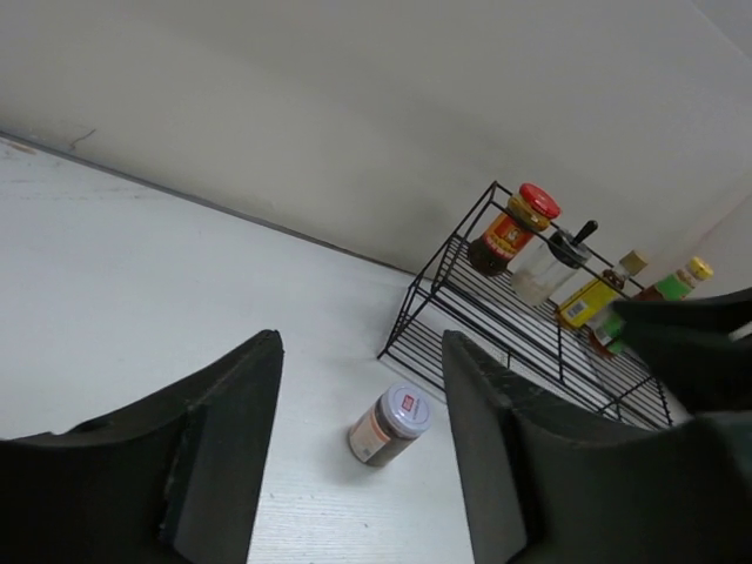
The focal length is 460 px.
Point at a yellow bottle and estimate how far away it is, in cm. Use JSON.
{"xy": [596, 294], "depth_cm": 66.2}
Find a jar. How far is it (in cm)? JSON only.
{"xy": [393, 423], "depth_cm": 48.3}
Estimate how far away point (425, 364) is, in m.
0.696
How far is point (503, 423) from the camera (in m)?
0.078
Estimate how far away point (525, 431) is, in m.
0.069
